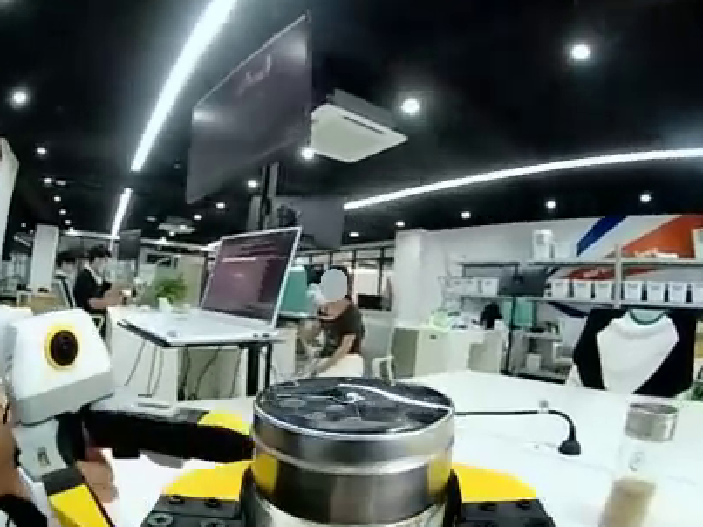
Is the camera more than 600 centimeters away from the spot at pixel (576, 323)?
no
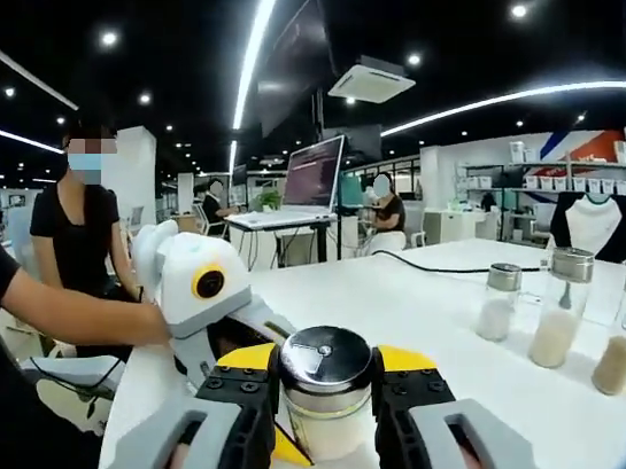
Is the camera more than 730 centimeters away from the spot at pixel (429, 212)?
no
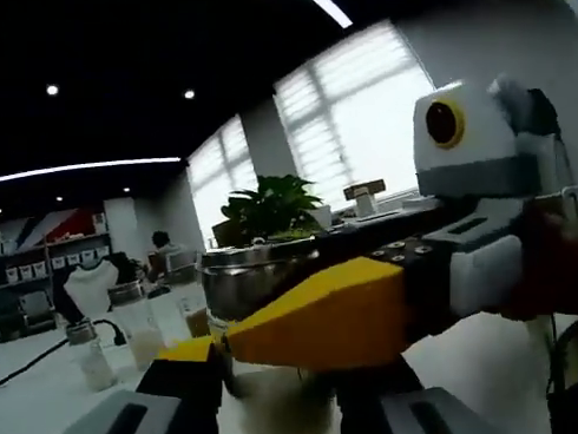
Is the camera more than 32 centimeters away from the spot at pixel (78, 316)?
yes
